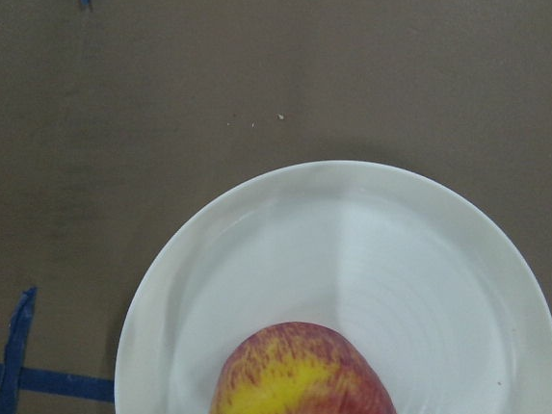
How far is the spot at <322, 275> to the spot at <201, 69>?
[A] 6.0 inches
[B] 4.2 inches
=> B
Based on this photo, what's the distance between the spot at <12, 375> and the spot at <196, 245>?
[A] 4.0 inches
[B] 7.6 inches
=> A
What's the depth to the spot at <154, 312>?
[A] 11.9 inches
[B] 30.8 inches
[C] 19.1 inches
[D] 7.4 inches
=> D
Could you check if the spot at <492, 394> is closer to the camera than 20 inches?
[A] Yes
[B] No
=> A
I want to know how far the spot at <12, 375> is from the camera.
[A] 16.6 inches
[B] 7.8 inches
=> B
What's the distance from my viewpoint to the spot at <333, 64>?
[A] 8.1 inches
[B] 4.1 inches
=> A
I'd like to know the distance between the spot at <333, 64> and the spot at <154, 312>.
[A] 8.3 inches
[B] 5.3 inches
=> B
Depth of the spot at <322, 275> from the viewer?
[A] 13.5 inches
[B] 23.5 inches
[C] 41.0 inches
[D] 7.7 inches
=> D
